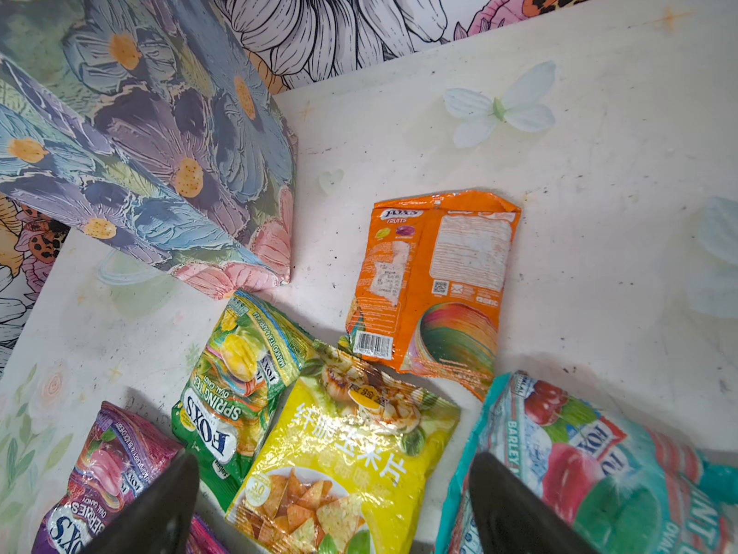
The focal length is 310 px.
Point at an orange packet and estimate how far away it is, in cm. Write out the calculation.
Location: (424, 312)
Edge pixels: (416, 373), (446, 193)
Size in pixels = √((446 − 416)² + (373 − 193)²) = 182 px
Physical size ≈ 15.6 cm
Depth = focal length × physical size / size in pixels = 310 × 15.6 / 182 = 26.6 cm
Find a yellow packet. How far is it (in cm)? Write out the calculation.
Location: (329, 495)
Edge pixels: (269, 434), (420, 504)
Size in pixels = √((420 − 269)² + (504 − 434)²) = 166 px
Physical size ≈ 12.1 cm
Depth = focal length × physical size / size in pixels = 310 × 12.1 / 166 = 22.6 cm
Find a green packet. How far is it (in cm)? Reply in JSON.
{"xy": [258, 351], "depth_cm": 29.1}
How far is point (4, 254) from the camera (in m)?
0.56
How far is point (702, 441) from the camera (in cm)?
18.3
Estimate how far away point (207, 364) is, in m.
0.31
